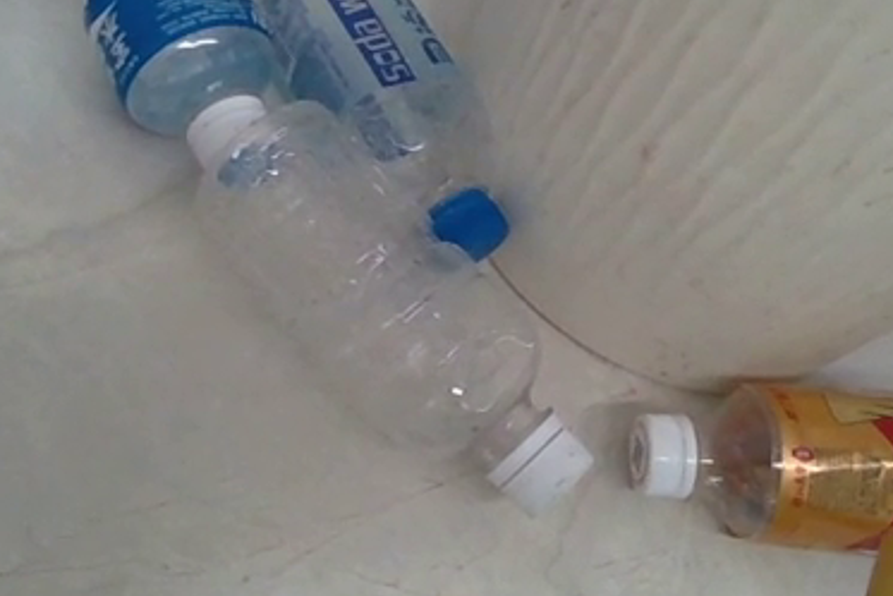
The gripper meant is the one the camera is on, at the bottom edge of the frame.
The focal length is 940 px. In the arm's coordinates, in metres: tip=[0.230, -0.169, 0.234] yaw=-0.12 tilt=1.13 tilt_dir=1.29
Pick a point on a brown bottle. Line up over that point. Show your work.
Brown bottle: at (834, 465)
Going straight down, the gripper lands: below the image
Offset right in the image ≈ 0.213 m
Offset up in the image ≈ 0.100 m
Image right, in the arm's axes = (cos(yaw), sin(yaw)) = (cos(-0.12), sin(-0.12)) = (0.993, -0.120)
Image up, in the arm's axes = (-sin(yaw), cos(yaw)) = (0.120, 0.993)
Move = offset right × image right + offset up × image up = 0.213 × (0.993, -0.120) + 0.100 × (0.120, 0.993) = (0.224, 0.074) m
Target = tip + move = (0.230, -0.169) + (0.224, 0.074) = (0.454, -0.095) m
Length of the move = √(0.224² + 0.074²) = 0.236 m
Lined up to begin with (within 0.02 m)? 0.236 ≥ 0.02, so no
